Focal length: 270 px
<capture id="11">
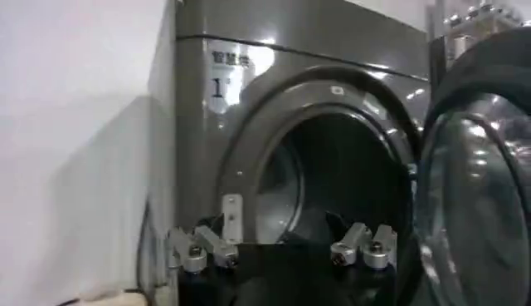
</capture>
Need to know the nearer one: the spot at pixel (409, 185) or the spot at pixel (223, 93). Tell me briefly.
Should be the spot at pixel (223, 93).
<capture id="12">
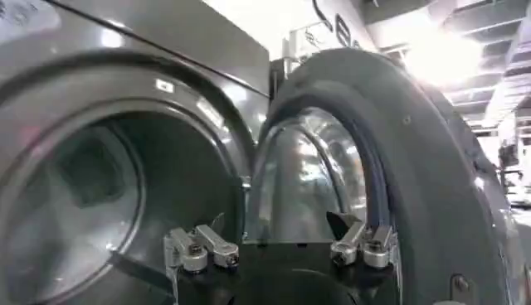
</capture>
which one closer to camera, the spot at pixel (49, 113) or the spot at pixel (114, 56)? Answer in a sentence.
The spot at pixel (49, 113) sits closer.
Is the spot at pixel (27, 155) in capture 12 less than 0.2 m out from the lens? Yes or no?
no
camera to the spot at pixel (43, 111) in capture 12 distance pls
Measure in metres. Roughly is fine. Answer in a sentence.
Its depth is about 0.34 m.
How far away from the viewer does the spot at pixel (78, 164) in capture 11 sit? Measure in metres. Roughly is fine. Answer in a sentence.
It's roughly 0.99 m from the lens.
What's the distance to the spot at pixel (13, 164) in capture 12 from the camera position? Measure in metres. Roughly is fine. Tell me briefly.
Approximately 0.32 m.
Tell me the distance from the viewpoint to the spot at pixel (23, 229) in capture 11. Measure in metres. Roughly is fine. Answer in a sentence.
I'd say 0.90 m.
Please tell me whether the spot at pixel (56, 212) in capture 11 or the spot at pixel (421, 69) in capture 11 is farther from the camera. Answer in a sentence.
The spot at pixel (56, 212) in capture 11 sits farther back.
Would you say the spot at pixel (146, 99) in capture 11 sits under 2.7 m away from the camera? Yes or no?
yes
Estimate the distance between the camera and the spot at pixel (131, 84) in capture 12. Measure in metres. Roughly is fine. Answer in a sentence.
It's 0.43 m away.
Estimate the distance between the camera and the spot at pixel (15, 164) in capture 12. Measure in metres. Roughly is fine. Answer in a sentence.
The depth is 0.32 m.
